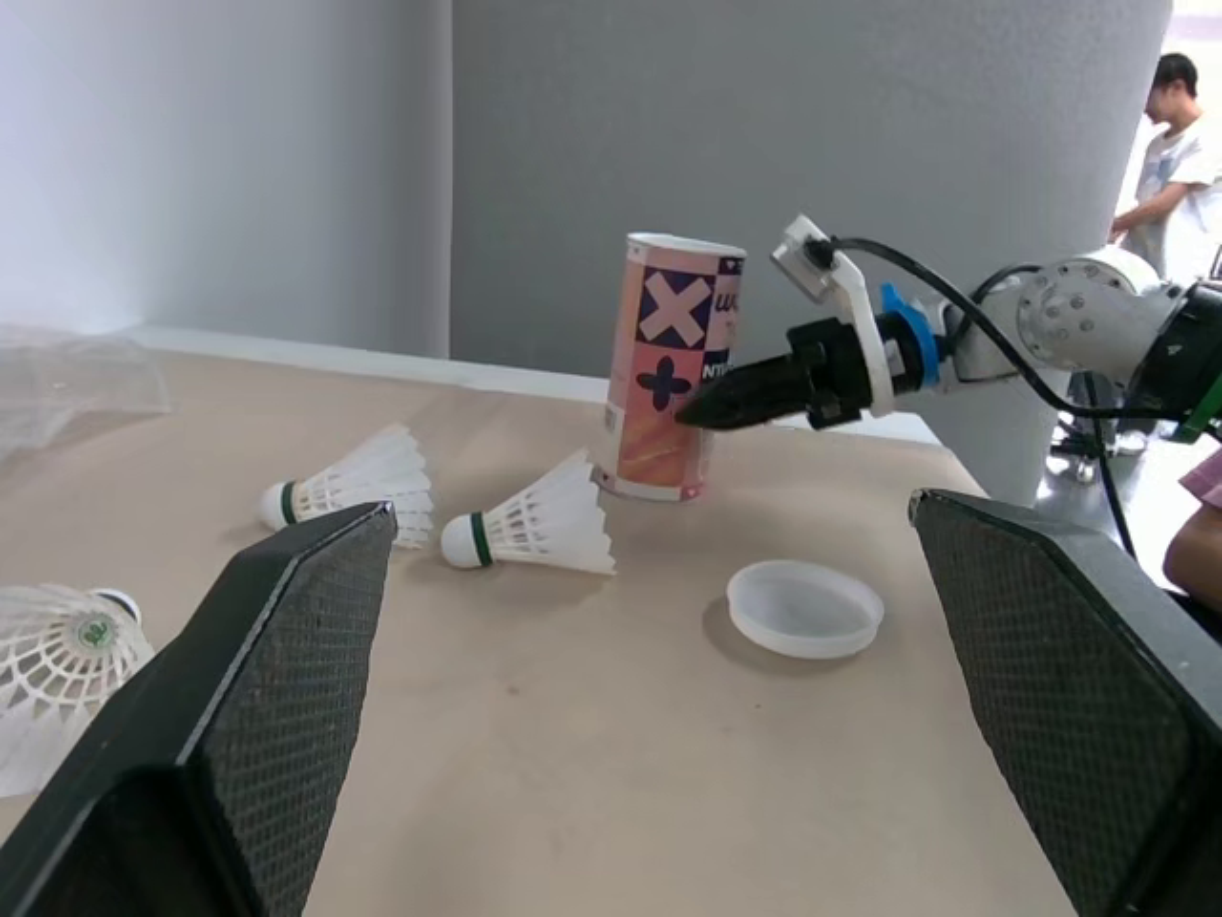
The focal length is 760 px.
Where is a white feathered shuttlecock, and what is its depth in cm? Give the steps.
Location: (548, 524)
Edges: (441, 548), (601, 511)
Apparent span = sqrt((601 - 441)^2 + (548 - 511)^2) = 164 px
Actual span ≈ 7.6 cm
Depth = focal length * actual span / apparent span = 760 * 7.6 / 164 = 35.2 cm
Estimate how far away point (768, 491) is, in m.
0.47
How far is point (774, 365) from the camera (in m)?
0.42
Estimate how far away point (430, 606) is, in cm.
31.7
